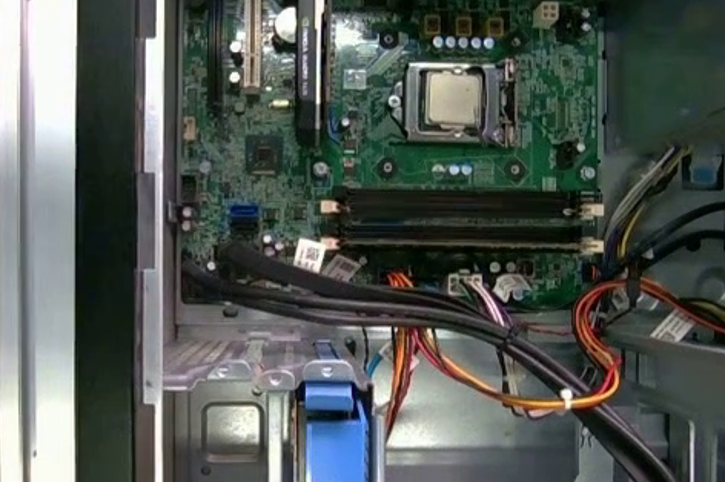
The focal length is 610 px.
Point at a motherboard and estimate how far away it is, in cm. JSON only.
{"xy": [389, 59], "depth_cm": 35.0}
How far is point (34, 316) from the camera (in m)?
0.363
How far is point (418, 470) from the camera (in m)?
0.366
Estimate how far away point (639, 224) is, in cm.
35.9
